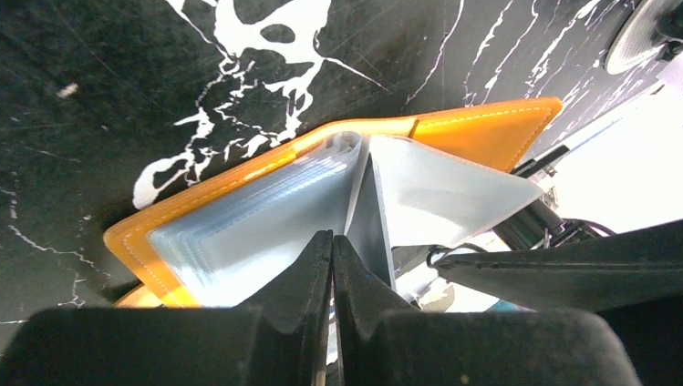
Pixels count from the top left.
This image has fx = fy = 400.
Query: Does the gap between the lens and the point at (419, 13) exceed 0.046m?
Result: yes
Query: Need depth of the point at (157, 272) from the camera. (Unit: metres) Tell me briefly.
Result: The camera is separated from the point at (157, 272) by 0.121m.
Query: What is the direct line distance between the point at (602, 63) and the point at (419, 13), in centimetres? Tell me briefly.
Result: The real-world distance between the point at (602, 63) and the point at (419, 13) is approximately 23.1cm.
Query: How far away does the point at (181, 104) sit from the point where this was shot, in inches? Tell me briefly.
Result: The point at (181, 104) sits 3.4in from the camera.
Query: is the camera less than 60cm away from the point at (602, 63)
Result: yes
